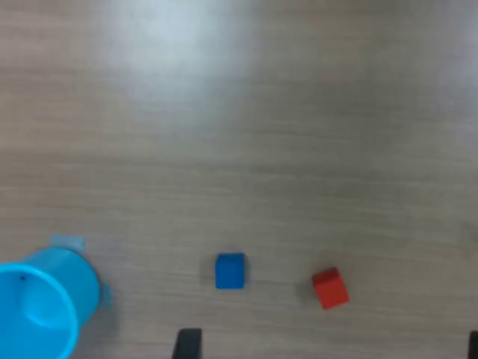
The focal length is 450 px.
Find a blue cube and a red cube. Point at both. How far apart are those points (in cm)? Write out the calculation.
Blue cube: pixel (229, 263), depth ≈ 41.0 cm
Red cube: pixel (329, 286), depth ≈ 40.8 cm
Gap in the image plane ≈ 9.1 cm
Depth gap = 41.0 - 40.8 = 0.2 cm
Straight-line distance = √(gap in the image plane² + depth gap²) = √(9.1² + 0.2²) = 9.1 cm
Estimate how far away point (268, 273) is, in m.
0.44
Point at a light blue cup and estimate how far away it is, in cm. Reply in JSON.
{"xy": [30, 327], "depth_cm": 44.2}
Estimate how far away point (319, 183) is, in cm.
42.0
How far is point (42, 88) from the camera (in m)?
0.42
